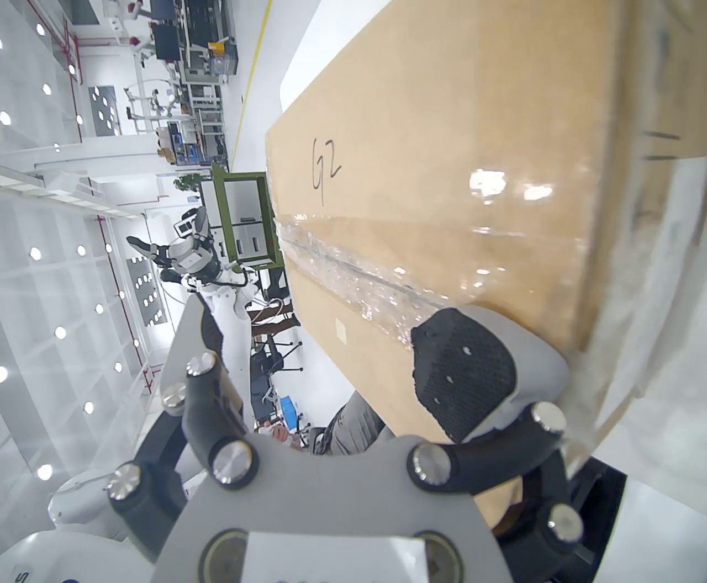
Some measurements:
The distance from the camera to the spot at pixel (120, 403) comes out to 483 cm.
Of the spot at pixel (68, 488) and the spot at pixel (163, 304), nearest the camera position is the spot at pixel (68, 488).
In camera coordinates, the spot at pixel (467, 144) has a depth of 8 cm.
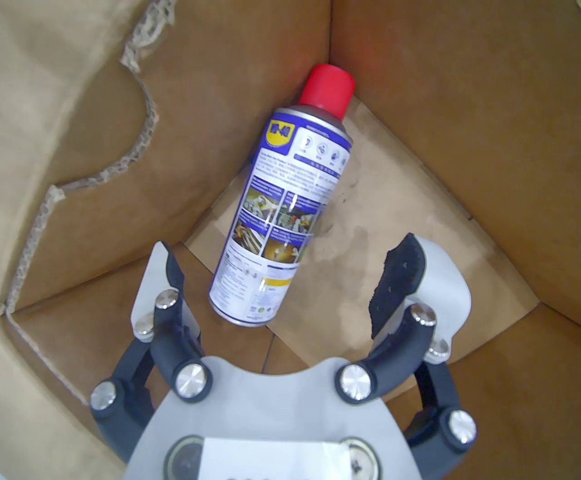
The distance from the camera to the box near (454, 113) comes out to 10 cm.
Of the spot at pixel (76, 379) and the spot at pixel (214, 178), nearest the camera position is the spot at pixel (76, 379).
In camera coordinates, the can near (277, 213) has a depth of 14 cm.
